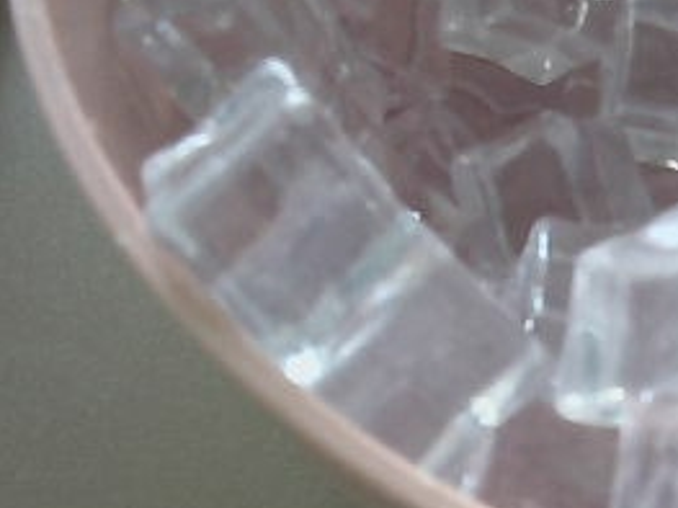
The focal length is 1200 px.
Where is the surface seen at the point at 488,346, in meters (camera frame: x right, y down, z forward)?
(0.016, 0.010, 0.129)

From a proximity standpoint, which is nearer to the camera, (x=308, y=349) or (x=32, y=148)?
(x=308, y=349)

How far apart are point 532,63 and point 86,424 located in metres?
0.098

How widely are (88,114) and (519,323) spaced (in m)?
0.051

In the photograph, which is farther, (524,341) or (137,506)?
(137,506)

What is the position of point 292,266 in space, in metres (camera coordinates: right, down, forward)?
(-0.005, 0.001, 0.121)

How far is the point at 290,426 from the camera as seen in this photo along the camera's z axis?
0.351ft

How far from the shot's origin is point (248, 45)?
0.514 ft

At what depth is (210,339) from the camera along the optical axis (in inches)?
4.38

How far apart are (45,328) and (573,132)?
102mm

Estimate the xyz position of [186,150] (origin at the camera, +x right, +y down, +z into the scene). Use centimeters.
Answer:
(-1.5, -1.0, 12.5)

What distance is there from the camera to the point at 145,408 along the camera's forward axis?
0.706ft

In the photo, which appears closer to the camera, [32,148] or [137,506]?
[137,506]

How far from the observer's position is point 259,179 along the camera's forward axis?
0.126 m

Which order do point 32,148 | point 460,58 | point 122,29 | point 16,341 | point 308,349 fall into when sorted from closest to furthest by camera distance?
point 308,349 < point 122,29 < point 460,58 < point 16,341 < point 32,148

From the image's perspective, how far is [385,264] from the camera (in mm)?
128

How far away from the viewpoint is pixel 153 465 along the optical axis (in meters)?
0.209

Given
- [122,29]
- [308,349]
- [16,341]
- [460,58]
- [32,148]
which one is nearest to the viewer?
[308,349]

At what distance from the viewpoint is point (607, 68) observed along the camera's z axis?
200 mm

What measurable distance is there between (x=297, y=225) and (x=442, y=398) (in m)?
0.023

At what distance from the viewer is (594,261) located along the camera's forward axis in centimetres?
14.3

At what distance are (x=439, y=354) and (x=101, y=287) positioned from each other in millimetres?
118

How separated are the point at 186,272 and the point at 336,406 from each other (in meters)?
0.019
